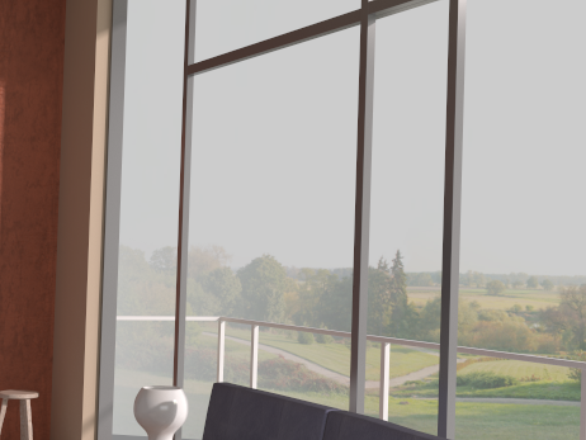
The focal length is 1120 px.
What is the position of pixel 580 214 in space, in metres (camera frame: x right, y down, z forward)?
(5.74, -0.10, 22.56)

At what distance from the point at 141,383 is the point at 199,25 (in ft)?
25.4

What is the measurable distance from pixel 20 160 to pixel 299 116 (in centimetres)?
1688

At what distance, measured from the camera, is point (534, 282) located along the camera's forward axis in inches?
892

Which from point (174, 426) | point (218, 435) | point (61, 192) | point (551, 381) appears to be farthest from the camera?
point (551, 381)

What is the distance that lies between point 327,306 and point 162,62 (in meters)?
6.30

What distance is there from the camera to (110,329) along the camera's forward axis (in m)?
6.56

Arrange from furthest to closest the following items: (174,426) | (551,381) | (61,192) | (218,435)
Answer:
1. (551,381)
2. (61,192)
3. (174,426)
4. (218,435)

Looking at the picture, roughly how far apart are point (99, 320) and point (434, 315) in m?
16.9

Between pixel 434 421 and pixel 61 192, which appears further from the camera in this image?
pixel 434 421

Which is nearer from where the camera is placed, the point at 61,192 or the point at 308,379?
the point at 61,192

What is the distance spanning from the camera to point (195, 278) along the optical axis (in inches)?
938

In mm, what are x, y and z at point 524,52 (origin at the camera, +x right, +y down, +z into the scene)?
(4689, -3390, 22889)

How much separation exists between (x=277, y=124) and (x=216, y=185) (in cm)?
182

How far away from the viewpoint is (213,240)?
2378 centimetres

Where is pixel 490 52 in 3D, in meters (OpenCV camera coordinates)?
(4.02, -3.41, 23.00)

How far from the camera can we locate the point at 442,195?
23.0m

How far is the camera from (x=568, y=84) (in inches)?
895

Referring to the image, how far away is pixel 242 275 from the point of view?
77.6 ft

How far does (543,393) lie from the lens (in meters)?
22.5

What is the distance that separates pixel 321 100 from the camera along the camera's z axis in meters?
23.5

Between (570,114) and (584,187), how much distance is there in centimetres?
148

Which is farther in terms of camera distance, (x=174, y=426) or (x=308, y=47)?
(x=308, y=47)
